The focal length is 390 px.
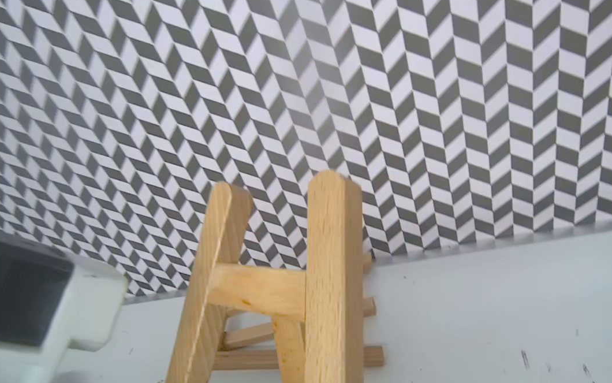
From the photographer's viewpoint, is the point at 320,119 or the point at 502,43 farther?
the point at 320,119

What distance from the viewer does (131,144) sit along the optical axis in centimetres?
52.9

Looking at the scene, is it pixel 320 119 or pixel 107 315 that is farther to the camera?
pixel 320 119

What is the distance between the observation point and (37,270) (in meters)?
0.14

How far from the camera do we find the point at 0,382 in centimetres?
13.8

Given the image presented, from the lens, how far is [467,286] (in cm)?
47.0

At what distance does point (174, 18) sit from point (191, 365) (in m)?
0.36

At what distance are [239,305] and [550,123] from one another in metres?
0.40

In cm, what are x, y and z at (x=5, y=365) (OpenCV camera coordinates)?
(-11.3, 6.1, 13.9)

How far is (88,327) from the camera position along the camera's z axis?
6.15 inches

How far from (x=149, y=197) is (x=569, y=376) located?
0.55 meters

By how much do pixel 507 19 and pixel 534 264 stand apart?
26.5cm

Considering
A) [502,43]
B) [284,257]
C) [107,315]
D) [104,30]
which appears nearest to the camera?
[107,315]

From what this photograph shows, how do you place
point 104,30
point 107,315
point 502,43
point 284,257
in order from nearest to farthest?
point 107,315 → point 502,43 → point 104,30 → point 284,257

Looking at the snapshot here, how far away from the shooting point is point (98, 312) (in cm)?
16.0

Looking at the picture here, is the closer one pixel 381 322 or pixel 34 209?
pixel 381 322

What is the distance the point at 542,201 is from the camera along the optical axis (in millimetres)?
469

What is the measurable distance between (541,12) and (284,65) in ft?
0.82

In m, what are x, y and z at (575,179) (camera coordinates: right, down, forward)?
(0.310, -0.011, 0.450)

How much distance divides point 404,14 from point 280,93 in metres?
0.15

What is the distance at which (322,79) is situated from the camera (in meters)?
0.44

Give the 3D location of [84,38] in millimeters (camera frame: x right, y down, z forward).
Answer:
(-250, -158, 461)

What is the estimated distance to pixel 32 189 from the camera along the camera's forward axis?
605 millimetres
